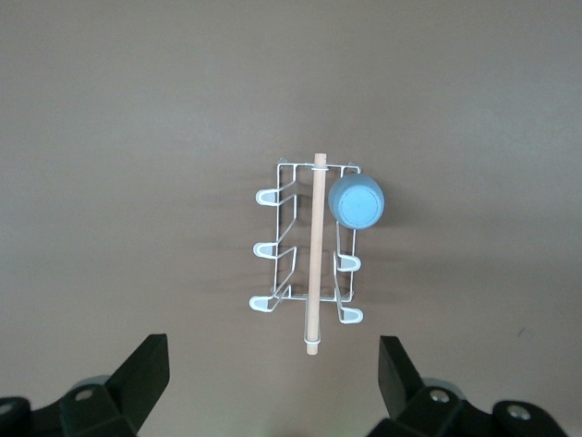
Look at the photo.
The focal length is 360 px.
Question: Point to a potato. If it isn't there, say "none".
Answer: none

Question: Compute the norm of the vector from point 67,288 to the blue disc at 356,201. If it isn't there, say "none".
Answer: Looks like 553 millimeters.

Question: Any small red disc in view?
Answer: no

